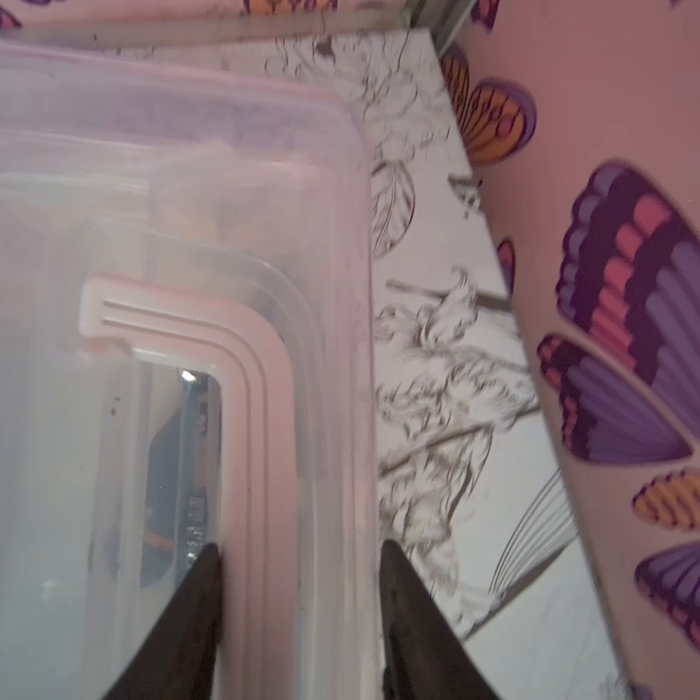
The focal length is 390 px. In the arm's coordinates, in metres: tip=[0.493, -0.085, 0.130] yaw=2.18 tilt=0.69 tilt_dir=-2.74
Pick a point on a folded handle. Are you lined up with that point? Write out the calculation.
Folded handle: at (240, 377)
Where the gripper would land, going straight down: (301, 567)
Error right in the image ≈ -0.016 m
Error up in the image ≈ 0.043 m
Image right, in the arm's axes = (cos(yaw), sin(yaw)) = (cos(2.18), sin(2.18)) = (-0.572, 0.820)
Image up, in the arm's axes = (-sin(yaw), cos(yaw)) = (-0.820, -0.572)
Move = error right · image right + error up · image up = -0.016 · (-0.572, 0.820) + 0.043 · (-0.820, -0.572) = (-0.026, -0.038) m
Target = tip + move = (0.493, -0.085) + (-0.026, -0.038) = (0.467, -0.123) m
Distance to move = √((-0.026)² + (-0.038)²) = 0.046 m
Lined up (within 0.02 m)? 0.046 ≥ 0.02, so no
